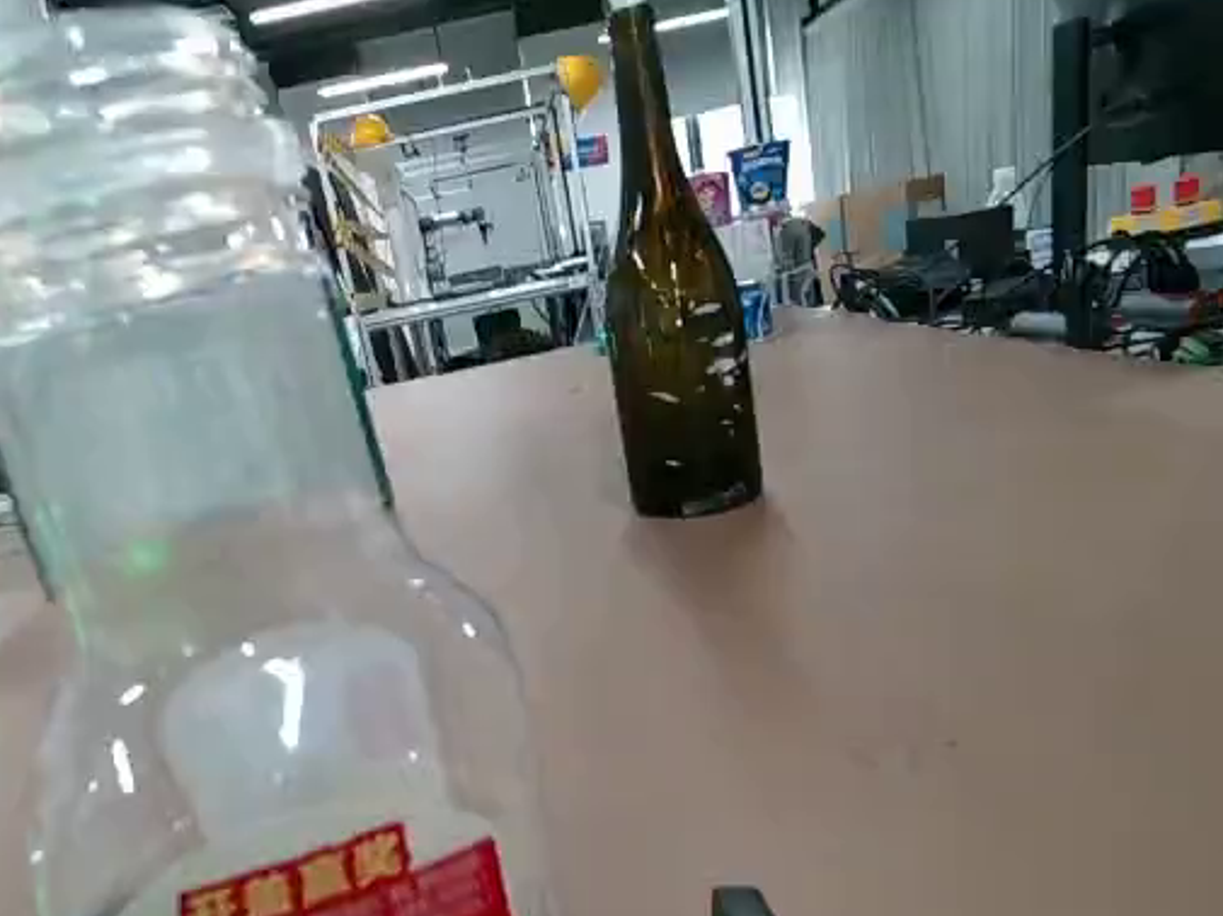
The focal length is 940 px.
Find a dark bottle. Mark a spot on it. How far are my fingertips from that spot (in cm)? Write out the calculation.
Where the fingertips would meet: pixel (443, 892), depth ≈ 15.6 cm
Dark bottle: pixel (672, 311), depth ≈ 55.5 cm
Forward = object depth - fingertip depth = 55.5 - 15.6 = 39.9 cm
Right of the fingertips ≈ 11.4 cm
Down from the fingertips ≈ -20.4 cm
Straight-line distance = sqrt(forward^2 + right^2 + down^2) = sqrt(39.9^2 + 11.4^2 + (-20.4)^2) = 46.2 cm
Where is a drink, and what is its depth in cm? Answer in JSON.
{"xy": [294, 905], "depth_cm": 9.7}
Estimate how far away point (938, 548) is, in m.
0.46
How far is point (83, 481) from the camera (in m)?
0.09
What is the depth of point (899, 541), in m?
0.48
